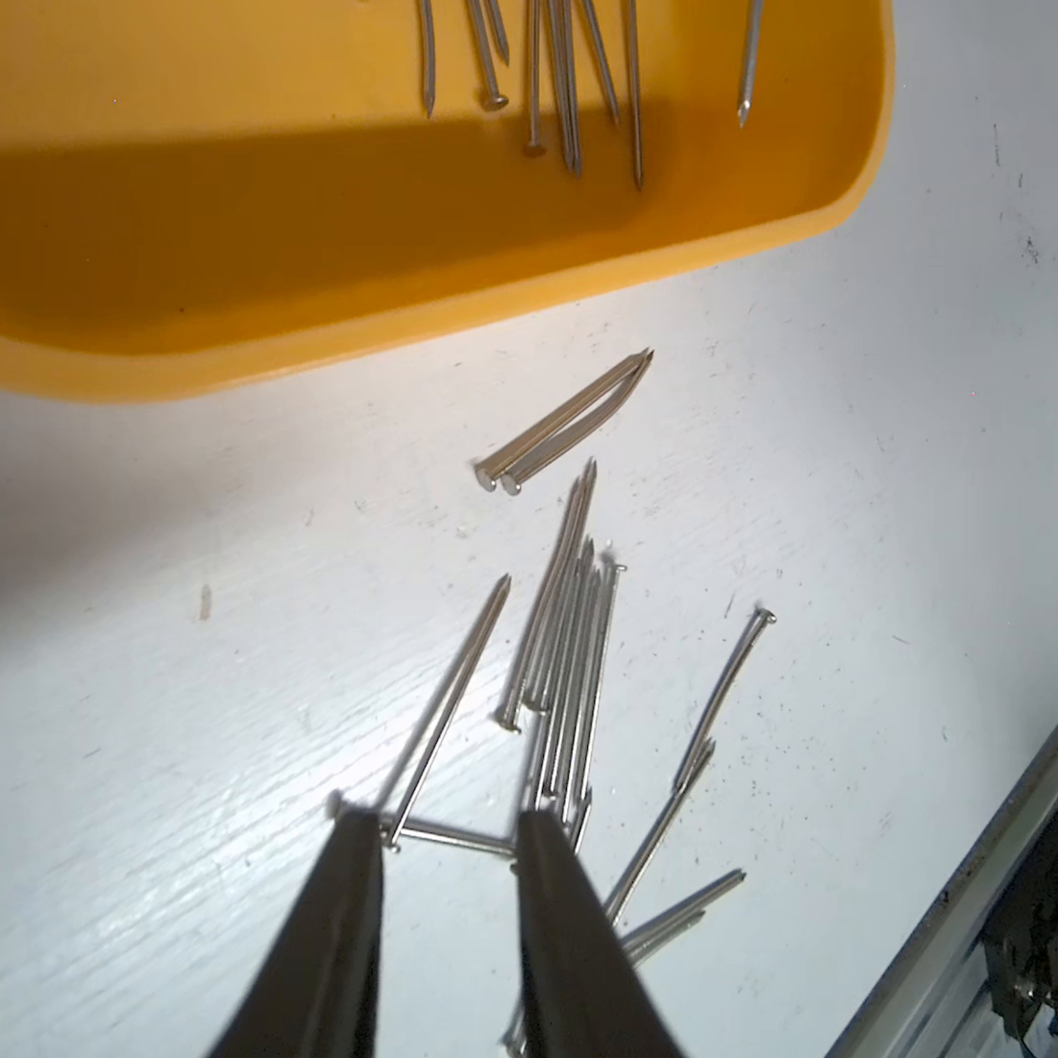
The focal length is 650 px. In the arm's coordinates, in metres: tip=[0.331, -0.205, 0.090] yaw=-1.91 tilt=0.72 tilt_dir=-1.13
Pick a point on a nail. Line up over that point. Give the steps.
Nail: at (759, 618)
Going straight down, the gripper lands at: (297, 694)
Gap right in the picture ≈ 0.184 m
Gap up in the picture ≈ -0.002 m
Picture right, in the arm's axes = (cos(yaw), sin(yaw)) = (cos(-1.91), sin(-1.91)) = (-0.333, -0.943)
Picture up, in the arm's axes = (-sin(yaw), cos(yaw)) = (0.943, -0.333)
Move = gap right × picture right + gap up × picture up = 0.184 × (-0.333, -0.943) + (-0.002) × (0.943, -0.333) = (-0.063, -0.173) m
New position = tip + move = (0.331, -0.205) + (-0.063, -0.173) = (0.268, -0.378) m
Length of the move = √((-0.063)² + (-0.173)²) = 0.184 m
Lined up before the move (within 0.02 m)? 0.184 ≥ 0.02, so no
